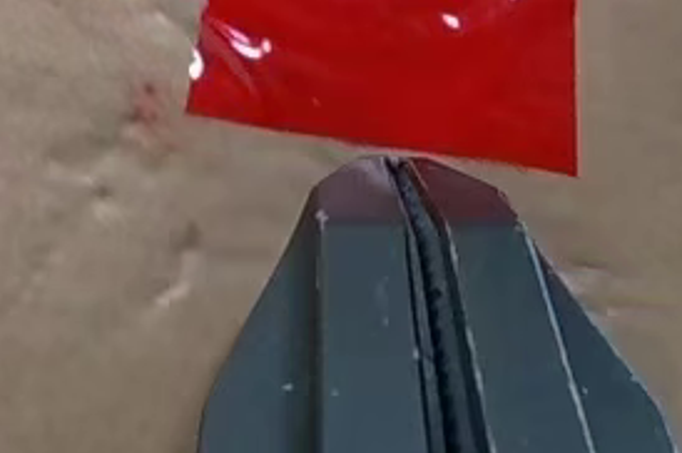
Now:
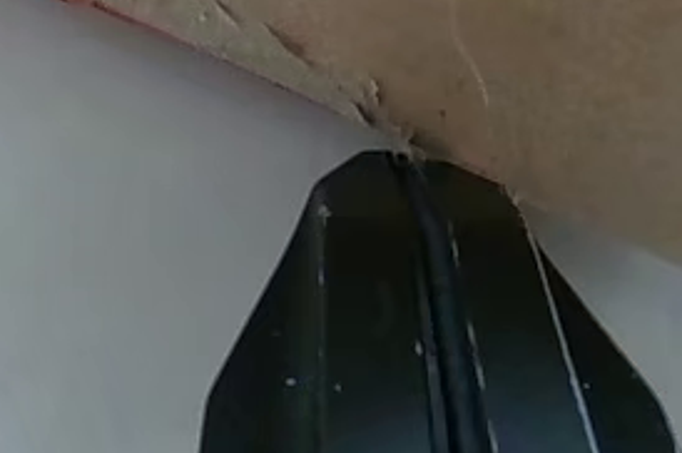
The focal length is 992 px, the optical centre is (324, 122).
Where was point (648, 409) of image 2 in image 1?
on the gripper
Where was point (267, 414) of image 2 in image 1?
on the gripper
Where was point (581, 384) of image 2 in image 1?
on the gripper
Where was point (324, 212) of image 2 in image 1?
on the gripper
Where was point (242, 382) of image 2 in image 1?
on the gripper
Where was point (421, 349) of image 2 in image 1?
on the gripper
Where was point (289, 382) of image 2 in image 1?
on the gripper
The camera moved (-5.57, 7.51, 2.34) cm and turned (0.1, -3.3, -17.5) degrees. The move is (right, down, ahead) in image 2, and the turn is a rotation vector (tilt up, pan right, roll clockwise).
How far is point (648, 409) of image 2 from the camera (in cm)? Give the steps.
Same point in image 1: it moves with the camera, so can't triangulate
Depth: about 6.4 cm
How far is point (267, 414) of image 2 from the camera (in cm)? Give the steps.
Same point in image 1: it moves with the camera, so can't triangulate
Depth: about 6.2 cm
